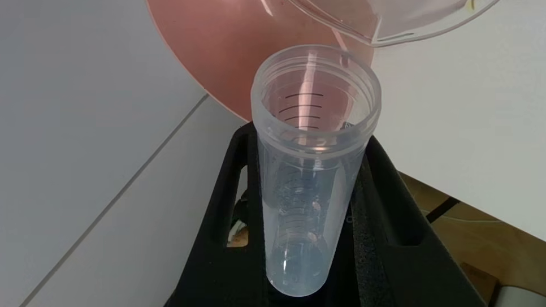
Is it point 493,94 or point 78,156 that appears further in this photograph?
point 78,156

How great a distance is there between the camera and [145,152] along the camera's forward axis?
40.0 centimetres

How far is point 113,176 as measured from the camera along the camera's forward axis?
0.373 m

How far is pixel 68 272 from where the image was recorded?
382 mm

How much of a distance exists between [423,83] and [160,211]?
371mm

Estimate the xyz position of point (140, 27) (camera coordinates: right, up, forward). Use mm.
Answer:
(-116, 110, 316)

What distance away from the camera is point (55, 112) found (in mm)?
283

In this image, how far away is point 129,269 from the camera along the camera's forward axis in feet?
1.594

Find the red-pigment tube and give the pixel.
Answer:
(311, 172)

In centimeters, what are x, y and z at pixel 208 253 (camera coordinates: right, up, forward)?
(-1.4, -2.1, 7.8)

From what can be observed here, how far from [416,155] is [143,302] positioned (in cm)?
47.4

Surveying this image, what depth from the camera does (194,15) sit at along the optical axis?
0.843ft

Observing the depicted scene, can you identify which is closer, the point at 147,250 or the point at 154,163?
the point at 154,163

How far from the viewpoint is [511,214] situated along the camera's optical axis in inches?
12.45

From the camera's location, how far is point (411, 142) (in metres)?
0.319

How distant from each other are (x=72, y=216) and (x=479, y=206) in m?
0.383

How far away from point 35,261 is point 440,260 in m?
0.375

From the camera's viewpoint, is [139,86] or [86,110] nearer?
[86,110]
